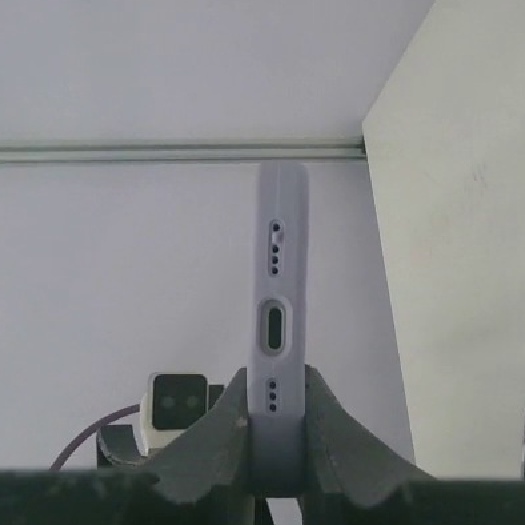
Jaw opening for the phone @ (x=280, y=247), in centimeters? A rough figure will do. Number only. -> 1
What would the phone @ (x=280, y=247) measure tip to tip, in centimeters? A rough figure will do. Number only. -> 7
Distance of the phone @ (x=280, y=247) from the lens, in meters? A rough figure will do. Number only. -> 0.11
